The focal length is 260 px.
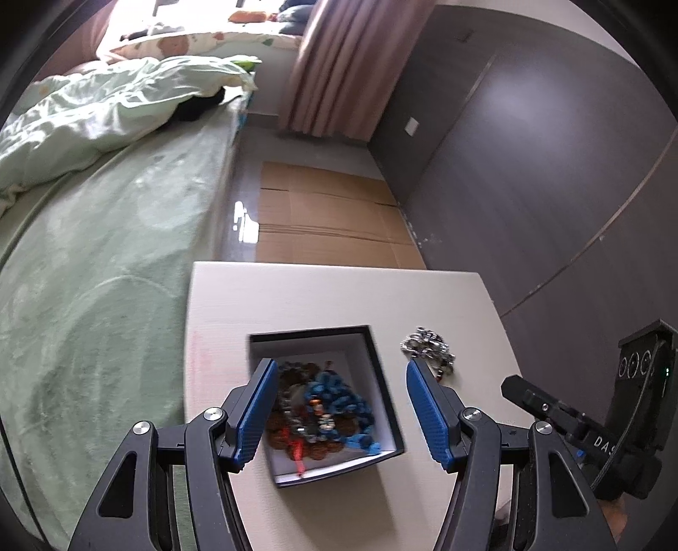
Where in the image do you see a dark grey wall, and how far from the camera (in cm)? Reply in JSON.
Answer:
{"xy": [530, 170], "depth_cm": 55.9}

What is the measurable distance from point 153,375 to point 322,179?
1.192 m

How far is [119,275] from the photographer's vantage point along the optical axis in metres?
0.212

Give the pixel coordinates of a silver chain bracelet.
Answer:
[428, 346]

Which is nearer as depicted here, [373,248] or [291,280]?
[291,280]

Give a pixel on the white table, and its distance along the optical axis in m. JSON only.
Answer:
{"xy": [297, 297], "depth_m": 0.281}

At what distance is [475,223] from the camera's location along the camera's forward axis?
79.6cm

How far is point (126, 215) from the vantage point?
0.256m

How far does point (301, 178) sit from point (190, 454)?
4.088ft

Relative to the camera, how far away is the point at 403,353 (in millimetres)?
287

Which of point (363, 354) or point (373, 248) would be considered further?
point (373, 248)

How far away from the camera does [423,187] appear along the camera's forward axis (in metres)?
1.058

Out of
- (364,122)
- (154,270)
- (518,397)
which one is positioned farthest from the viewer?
(364,122)

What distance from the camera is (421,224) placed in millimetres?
1085

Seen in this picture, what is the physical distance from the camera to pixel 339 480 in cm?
19.0

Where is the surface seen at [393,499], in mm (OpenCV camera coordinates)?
(50, 195, 190)

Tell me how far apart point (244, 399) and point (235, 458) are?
0.025 m

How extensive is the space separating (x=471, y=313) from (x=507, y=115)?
76.2 centimetres

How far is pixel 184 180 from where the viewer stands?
33.1cm

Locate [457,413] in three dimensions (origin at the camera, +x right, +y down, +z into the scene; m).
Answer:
(0.039, 0.040, 0.076)
